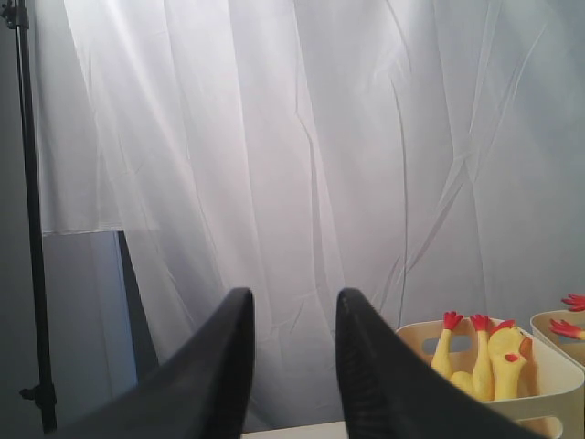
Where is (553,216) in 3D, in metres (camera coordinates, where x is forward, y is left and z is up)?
(0.806, -0.465, -0.032)

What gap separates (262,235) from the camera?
85.0cm

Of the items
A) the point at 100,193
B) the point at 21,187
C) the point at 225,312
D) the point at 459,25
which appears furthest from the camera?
the point at 100,193

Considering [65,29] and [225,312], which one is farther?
[65,29]

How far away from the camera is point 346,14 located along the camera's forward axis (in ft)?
2.538

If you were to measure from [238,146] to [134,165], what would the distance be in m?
0.219

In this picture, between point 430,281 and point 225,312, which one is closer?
point 225,312

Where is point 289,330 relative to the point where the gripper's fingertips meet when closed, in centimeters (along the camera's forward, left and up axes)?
(75.9, 0.5, -22.6)

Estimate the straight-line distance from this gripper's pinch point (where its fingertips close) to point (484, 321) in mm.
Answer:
652

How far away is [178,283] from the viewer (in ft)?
3.066

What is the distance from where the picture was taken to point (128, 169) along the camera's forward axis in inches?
35.19

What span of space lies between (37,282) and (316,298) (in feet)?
1.669

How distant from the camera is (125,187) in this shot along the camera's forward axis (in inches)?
35.51

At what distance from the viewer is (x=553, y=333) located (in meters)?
0.719

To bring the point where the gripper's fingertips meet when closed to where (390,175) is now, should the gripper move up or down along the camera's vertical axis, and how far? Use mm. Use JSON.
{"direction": "up", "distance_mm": 74}

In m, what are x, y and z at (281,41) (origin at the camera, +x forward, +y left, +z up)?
(0.791, 0.018, 0.274)

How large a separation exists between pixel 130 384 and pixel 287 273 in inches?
20.85

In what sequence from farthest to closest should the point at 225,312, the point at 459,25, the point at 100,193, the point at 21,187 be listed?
the point at 100,193
the point at 21,187
the point at 459,25
the point at 225,312

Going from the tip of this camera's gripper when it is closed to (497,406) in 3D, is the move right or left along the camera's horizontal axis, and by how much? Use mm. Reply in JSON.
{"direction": "right", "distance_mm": 207}

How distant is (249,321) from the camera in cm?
10.5

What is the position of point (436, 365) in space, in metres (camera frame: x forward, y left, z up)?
(0.655, -0.209, -0.241)

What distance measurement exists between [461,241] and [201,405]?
821mm

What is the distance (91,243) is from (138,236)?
213mm

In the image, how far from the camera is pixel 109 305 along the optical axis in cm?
107.7

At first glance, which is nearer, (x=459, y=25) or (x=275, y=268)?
(x=459, y=25)

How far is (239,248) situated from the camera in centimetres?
86.2

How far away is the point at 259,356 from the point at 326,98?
51.9cm
